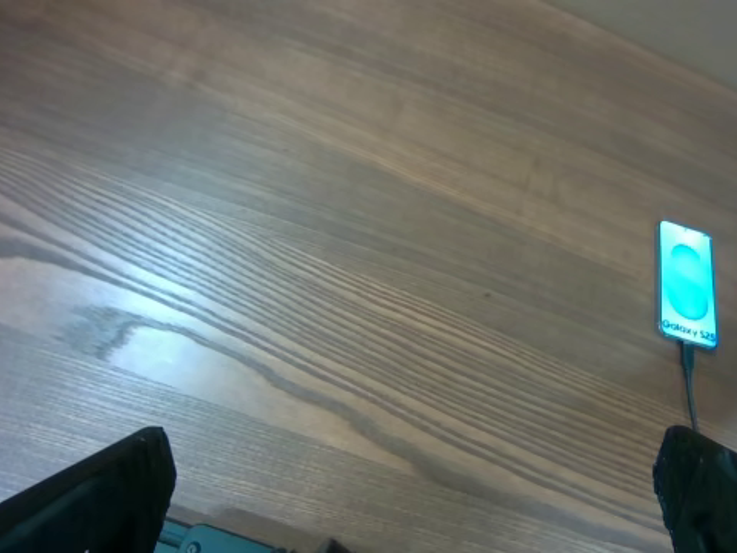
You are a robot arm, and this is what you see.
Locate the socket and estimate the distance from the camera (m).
I don't see the socket anywhere in the frame.
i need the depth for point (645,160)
0.59 m.
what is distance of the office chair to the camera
I don't see the office chair anywhere in the frame.
